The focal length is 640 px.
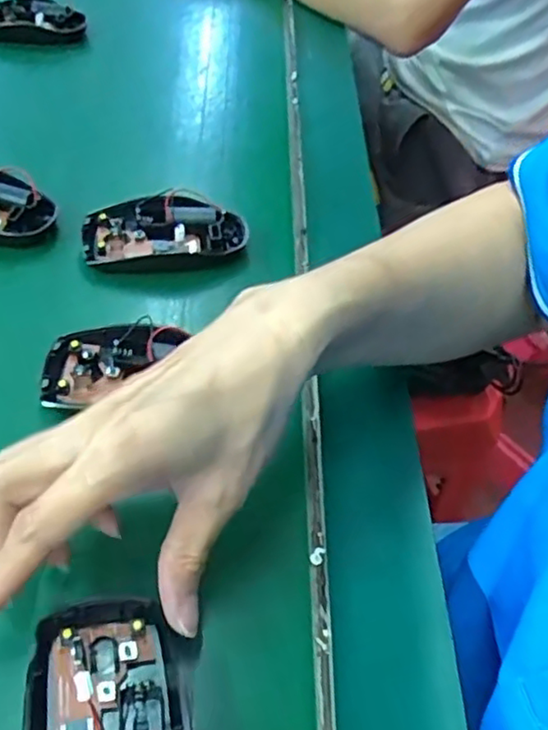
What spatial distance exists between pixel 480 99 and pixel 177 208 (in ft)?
1.926

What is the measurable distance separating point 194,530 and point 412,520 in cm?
13.3

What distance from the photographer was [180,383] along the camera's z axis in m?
0.234

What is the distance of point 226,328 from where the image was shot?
254mm

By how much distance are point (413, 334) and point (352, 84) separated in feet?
1.281

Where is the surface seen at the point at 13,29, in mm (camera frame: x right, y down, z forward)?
(-236, -301, 585)

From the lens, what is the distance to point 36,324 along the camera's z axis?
390 mm

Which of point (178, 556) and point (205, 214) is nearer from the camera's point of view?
point (178, 556)

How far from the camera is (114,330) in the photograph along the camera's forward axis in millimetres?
352

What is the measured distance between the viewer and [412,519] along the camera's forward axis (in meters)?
0.328

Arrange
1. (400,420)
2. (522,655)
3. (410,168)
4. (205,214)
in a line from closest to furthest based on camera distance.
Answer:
(522,655), (400,420), (205,214), (410,168)

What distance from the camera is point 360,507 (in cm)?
32.8

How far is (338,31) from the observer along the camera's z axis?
658 mm

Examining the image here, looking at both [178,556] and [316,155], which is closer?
[178,556]

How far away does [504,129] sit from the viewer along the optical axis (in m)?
0.897

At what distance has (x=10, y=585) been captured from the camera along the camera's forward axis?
217 mm

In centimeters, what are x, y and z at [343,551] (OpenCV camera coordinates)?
(3.3, 9.2, 31.3)

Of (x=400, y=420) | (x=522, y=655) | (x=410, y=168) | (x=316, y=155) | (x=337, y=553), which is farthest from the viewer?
(x=410, y=168)

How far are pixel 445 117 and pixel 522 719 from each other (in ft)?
2.609

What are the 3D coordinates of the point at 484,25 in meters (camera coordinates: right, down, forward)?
(0.237, -0.388, 0.817)

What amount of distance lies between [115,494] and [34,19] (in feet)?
1.842

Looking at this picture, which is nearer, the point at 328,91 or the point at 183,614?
the point at 183,614

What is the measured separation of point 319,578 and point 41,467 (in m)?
0.137
